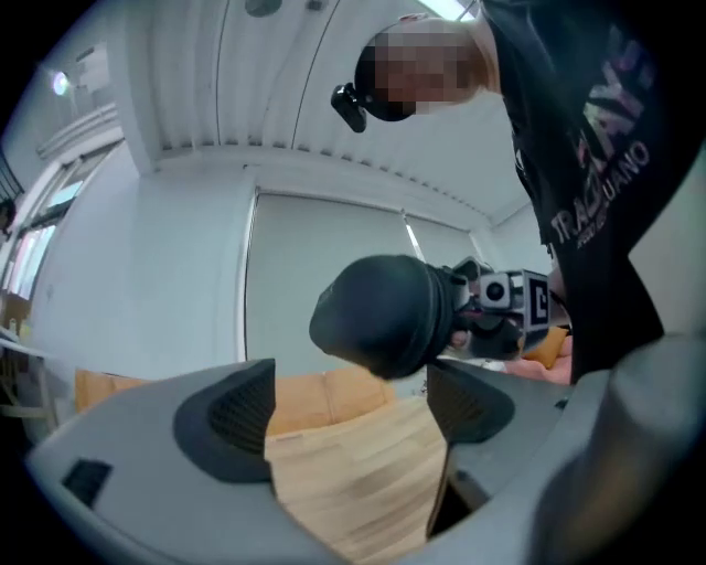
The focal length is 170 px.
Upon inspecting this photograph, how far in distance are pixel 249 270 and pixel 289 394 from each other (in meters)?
0.81

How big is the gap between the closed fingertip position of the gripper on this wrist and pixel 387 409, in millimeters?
765

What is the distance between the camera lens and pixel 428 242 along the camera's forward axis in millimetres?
1860

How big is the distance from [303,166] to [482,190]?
262.7 cm

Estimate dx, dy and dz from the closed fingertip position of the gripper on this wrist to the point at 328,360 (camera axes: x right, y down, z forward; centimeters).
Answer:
(-14.4, 37.1, 71.1)

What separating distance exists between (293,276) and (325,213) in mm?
674

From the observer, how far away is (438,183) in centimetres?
198.7

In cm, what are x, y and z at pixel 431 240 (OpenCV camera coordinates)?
(95.5, -49.2, 190.2)

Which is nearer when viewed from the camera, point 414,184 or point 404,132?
point 404,132

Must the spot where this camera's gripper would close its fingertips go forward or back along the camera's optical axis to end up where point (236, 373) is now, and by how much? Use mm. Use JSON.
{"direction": "back", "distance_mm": 58}

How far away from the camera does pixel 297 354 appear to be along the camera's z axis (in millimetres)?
955

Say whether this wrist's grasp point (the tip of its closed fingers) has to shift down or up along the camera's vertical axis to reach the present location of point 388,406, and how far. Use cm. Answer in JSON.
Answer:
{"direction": "down", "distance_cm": 54.6}

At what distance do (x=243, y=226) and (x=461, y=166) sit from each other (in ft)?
8.18

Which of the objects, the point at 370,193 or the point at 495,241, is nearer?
the point at 370,193

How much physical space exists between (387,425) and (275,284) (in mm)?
1008

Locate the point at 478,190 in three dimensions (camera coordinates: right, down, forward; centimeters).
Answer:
(194.9, -141.0, 206.2)

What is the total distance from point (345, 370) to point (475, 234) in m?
3.10

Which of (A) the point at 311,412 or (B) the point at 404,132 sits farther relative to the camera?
(B) the point at 404,132

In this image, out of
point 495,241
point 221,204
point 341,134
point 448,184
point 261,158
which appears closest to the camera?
point 221,204

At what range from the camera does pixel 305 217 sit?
1.34m

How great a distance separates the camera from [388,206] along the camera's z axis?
69.95 inches

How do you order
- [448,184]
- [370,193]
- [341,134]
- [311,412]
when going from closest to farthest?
[311,412] < [341,134] < [370,193] < [448,184]

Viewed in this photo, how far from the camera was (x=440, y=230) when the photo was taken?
2.07 metres

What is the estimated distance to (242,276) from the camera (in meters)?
0.84

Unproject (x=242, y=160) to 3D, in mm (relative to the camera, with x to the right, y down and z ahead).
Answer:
(-964, -1032, 1087)

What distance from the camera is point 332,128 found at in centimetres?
124.8

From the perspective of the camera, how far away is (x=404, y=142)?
143.7 centimetres
